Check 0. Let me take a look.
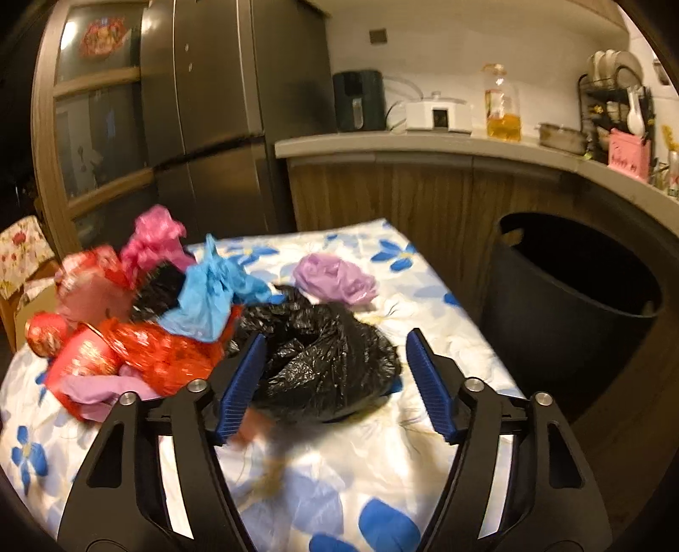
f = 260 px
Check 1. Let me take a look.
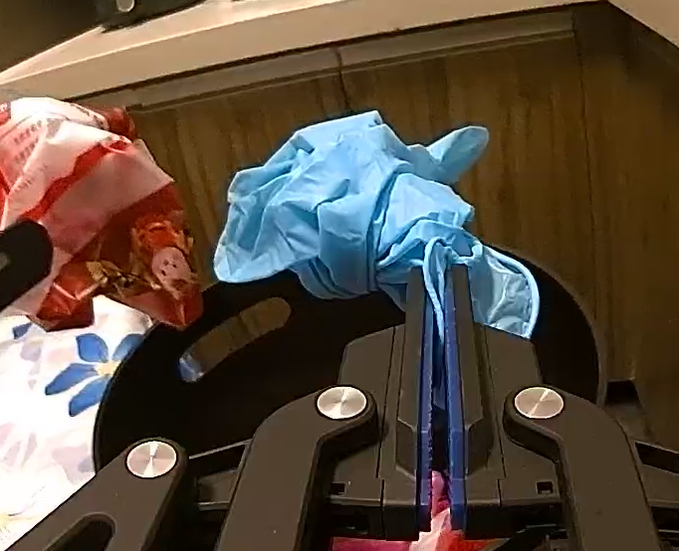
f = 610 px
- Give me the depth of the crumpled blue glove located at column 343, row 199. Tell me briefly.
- Approximately 0.133m.
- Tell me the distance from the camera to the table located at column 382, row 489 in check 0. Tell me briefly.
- Roughly 0.105m from the viewpoint.
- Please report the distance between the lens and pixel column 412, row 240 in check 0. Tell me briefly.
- 0.813m or so.
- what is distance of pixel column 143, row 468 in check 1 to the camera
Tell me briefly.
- About 0.079m from the camera.
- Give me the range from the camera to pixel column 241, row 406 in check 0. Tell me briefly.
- About 0.080m from the camera.
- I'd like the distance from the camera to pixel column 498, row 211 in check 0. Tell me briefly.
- Roughly 0.650m.
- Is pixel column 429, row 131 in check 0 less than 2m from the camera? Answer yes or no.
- Yes
